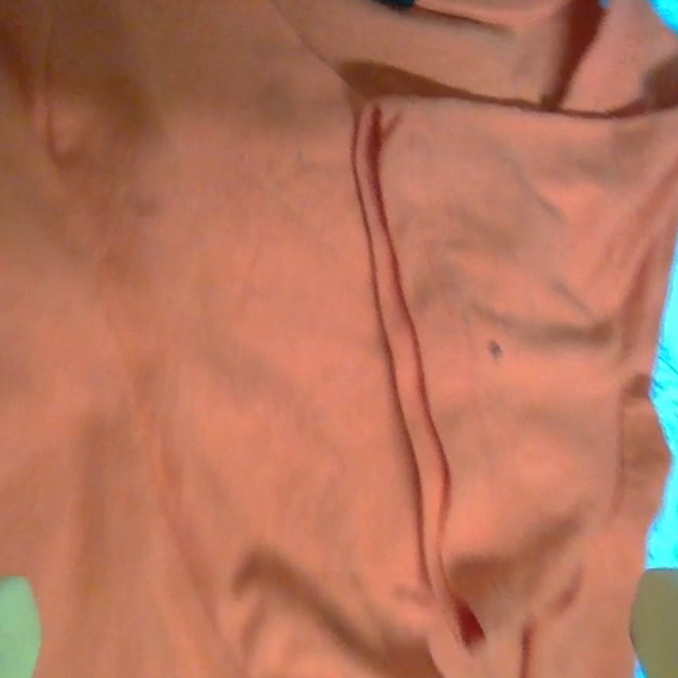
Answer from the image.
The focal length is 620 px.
Is 12 cm more than the distance from the fingertips to the orange cloth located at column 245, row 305? Yes
